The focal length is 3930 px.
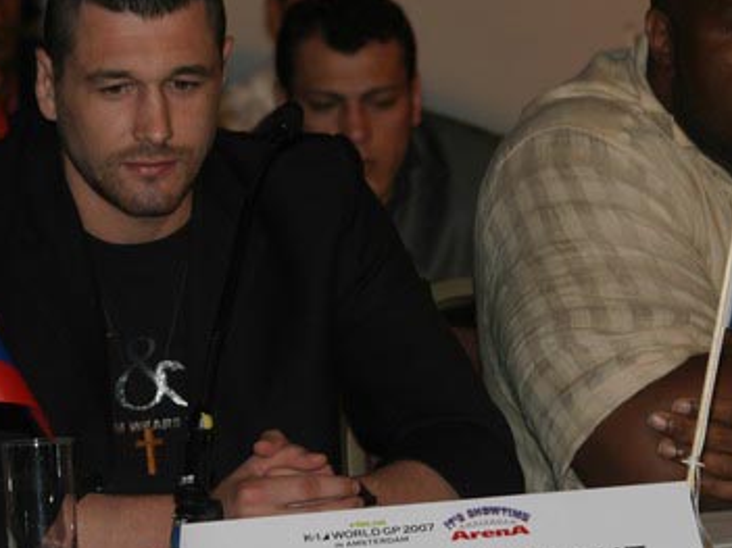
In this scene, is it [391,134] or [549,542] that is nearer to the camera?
[549,542]

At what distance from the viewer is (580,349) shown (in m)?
5.72

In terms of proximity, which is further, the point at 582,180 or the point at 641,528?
the point at 582,180

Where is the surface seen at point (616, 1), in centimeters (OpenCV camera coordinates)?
(69, -76, 1093)

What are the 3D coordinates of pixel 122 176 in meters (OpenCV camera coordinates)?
(-0.32, -0.13, 5.20)

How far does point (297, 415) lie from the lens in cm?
544

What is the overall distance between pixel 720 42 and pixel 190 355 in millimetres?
1355

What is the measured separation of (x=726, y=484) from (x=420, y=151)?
5.74 m

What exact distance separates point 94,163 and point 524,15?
5.81 metres

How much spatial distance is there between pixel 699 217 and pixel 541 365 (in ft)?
1.80

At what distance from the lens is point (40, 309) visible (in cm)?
528

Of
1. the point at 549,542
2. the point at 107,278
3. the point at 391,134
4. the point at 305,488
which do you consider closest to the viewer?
the point at 549,542

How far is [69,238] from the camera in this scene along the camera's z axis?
540 centimetres

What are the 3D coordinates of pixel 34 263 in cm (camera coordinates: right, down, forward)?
(-45, -1, 534)

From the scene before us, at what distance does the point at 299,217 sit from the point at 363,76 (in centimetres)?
385

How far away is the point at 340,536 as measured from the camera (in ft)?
11.7

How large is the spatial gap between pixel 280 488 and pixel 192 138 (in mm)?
830

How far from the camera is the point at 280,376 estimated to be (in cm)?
545

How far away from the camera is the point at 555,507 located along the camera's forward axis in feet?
12.1

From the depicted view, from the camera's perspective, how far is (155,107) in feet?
16.9

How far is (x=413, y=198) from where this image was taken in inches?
411

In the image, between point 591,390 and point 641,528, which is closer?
point 641,528

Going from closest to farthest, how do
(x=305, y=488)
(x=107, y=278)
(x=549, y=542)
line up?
1. (x=549, y=542)
2. (x=305, y=488)
3. (x=107, y=278)
